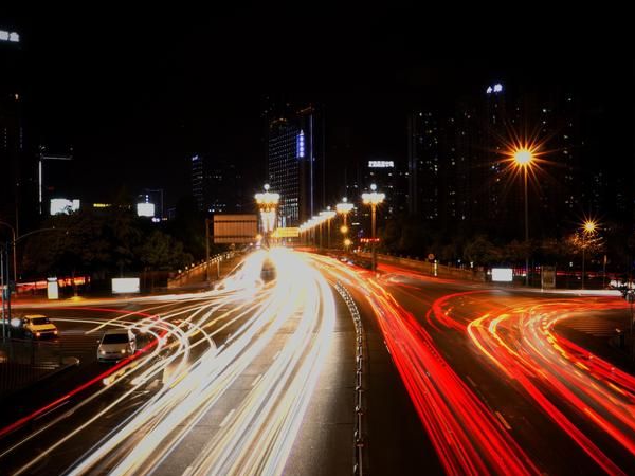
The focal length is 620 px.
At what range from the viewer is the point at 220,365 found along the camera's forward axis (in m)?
23.3

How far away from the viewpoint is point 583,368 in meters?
21.7

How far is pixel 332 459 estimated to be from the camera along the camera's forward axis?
41.7 feet

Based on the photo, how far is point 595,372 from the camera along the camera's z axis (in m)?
21.0

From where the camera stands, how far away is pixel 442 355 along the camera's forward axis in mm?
24090

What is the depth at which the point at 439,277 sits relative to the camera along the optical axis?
65123 mm

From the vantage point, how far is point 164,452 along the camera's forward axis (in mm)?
13483

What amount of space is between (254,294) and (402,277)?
63.4ft

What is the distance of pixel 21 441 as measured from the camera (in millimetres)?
14909

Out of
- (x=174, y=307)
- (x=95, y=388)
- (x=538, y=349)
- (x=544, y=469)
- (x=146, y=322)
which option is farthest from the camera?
(x=174, y=307)

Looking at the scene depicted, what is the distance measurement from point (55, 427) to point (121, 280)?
4212cm

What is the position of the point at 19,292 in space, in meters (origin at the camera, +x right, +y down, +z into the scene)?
(-28.43, 5.22, 60.19)

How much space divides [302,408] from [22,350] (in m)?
12.9

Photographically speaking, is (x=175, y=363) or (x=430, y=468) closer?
(x=430, y=468)

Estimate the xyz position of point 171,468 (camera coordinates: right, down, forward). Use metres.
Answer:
(-2.90, 4.60, 12.44)

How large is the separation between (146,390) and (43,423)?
3658mm

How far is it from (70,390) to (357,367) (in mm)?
9615

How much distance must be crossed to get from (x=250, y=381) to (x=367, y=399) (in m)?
4.59

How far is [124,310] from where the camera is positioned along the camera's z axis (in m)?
45.2

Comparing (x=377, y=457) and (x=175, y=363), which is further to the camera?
(x=175, y=363)

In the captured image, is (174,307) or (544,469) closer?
(544,469)

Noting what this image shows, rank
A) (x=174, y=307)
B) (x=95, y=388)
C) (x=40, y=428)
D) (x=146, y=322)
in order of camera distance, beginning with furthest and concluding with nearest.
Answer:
(x=174, y=307) > (x=146, y=322) > (x=95, y=388) > (x=40, y=428)

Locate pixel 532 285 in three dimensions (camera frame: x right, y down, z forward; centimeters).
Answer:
(2003, 439, 5653)
